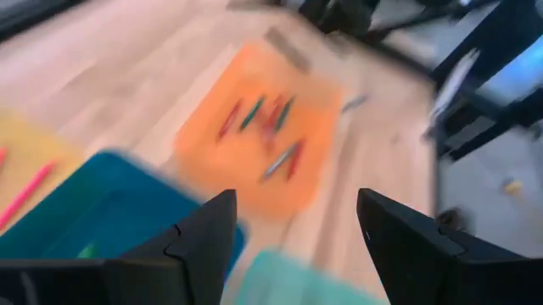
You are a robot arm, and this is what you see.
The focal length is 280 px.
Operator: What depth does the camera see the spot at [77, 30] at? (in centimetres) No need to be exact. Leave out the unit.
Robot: 45
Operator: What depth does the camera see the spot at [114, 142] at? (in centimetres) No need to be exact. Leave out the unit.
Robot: 37
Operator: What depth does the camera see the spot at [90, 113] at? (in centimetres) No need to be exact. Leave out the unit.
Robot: 38
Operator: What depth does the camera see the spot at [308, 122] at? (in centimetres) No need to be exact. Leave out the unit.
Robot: 50
